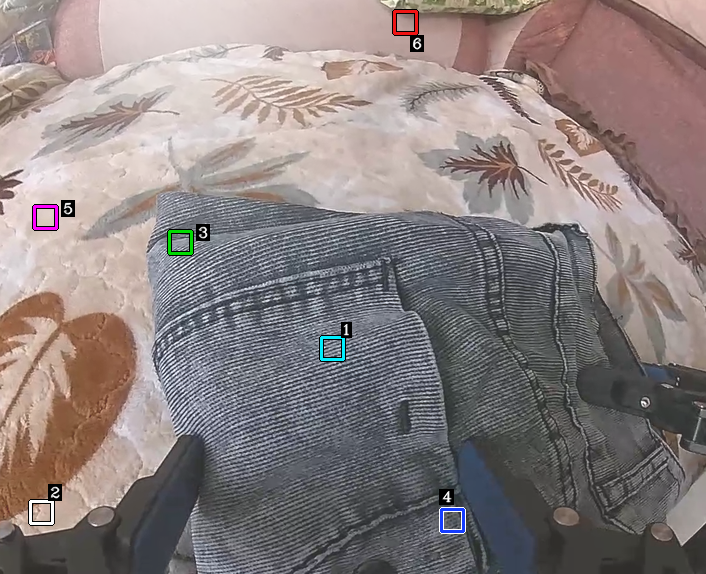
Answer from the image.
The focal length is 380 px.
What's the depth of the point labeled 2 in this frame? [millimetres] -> 89
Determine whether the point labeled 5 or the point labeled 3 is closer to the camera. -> point labeled 3
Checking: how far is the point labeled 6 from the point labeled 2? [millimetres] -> 750
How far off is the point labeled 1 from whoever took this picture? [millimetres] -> 111
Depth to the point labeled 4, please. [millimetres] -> 92
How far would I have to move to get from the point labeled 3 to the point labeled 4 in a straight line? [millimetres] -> 134
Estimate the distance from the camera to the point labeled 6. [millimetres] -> 538
